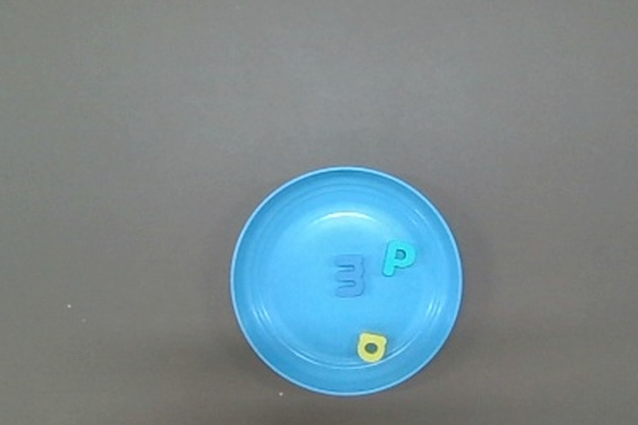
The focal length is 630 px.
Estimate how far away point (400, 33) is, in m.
0.54
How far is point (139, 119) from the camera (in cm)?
54.1
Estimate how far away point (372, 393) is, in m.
0.57
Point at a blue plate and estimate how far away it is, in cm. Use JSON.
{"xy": [347, 274], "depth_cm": 55.0}
